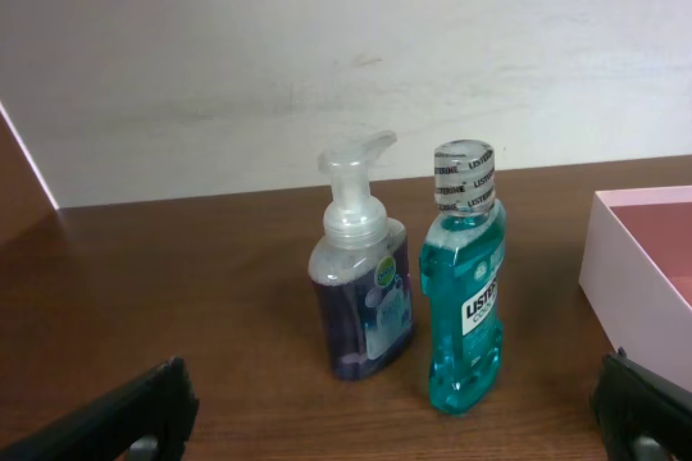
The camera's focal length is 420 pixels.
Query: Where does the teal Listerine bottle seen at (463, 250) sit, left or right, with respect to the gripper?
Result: Right
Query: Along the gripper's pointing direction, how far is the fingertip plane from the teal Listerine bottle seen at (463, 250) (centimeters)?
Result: Roughly 11.5 cm
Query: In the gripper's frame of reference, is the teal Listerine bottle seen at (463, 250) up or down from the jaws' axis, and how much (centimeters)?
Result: 3.0 cm down
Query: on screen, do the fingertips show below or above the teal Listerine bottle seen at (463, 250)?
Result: Below
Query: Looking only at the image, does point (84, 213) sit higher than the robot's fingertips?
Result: Yes
